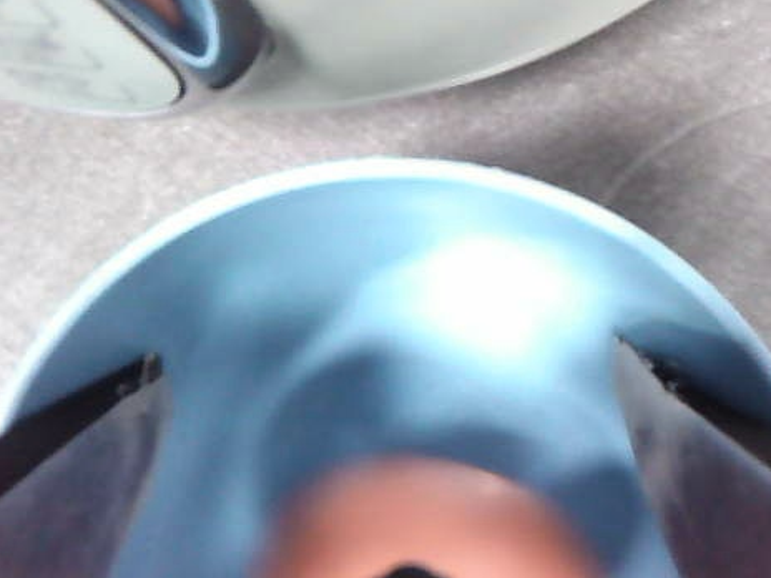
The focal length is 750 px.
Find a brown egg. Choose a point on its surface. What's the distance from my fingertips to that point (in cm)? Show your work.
Where the fingertips would meet: at (398, 374), depth ≈ 13.4 cm
Brown egg: at (419, 550), depth ≈ 12.0 cm
Ahead = object depth - fingertip depth = 12.0 - 13.4 = -1.4 cm
Right of the fingertips ≈ 0.3 cm
Down from the fingertips ≈ 2.5 cm
Straight-line distance = √(ahead² + right² + down²) = √((-1.4)² + 0.3² + 2.5²) = 2.9 cm
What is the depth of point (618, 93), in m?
0.164
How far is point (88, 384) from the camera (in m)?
0.113
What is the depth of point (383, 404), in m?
0.143
